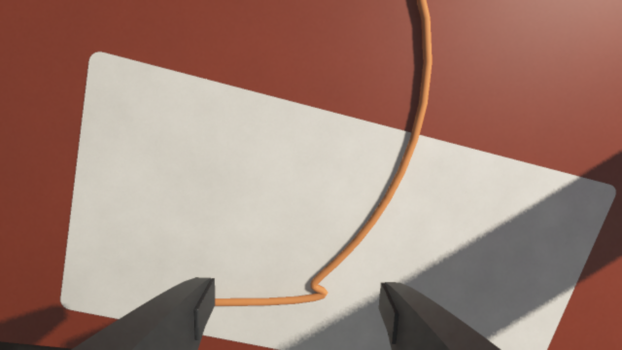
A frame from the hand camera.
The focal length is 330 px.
<question>Is it the point at (x=179, y=5) or the point at (x=326, y=249) that's closer to the camera?</question>
<answer>The point at (x=179, y=5) is closest.</answer>
<question>Estimate the distance that separates the point at (x=410, y=165) and the point at (x=259, y=205). I need it in cm. Roughly is fine.</question>
<answer>12 centimeters or so.</answer>
<question>distance from camera to the point at (x=259, y=205)? I need it in cm. Roughly is fine.</question>
<answer>Around 25 centimeters.</answer>
<question>Please compute the straight-line distance between the point at (x=558, y=183) and the point at (x=326, y=249). I need it in cm. Roughly is fine.</question>
<answer>They're about 19 centimeters apart.</answer>
